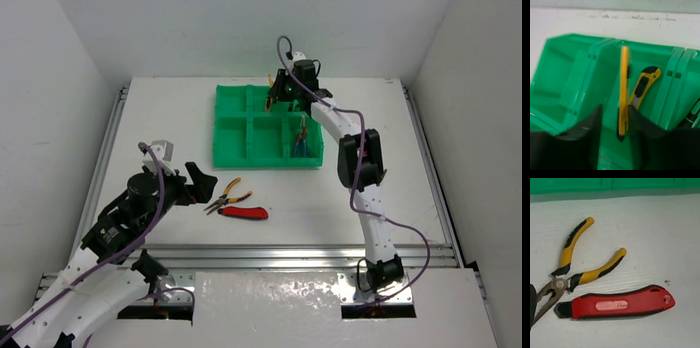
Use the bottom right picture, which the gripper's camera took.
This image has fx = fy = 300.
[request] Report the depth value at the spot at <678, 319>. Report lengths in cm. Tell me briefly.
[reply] The spot at <678, 319> sits about 43.2 cm away.
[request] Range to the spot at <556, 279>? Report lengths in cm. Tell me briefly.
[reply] I'd say 38.0 cm.
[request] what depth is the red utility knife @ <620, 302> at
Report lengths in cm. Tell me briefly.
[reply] Around 38.9 cm.
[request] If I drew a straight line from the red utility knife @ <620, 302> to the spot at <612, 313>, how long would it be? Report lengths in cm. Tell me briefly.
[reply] Roughly 1.8 cm.
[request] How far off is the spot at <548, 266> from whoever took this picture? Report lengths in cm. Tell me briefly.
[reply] Estimated at 39.0 cm.
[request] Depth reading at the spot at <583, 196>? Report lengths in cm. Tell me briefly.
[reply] I'd estimate 43.3 cm.
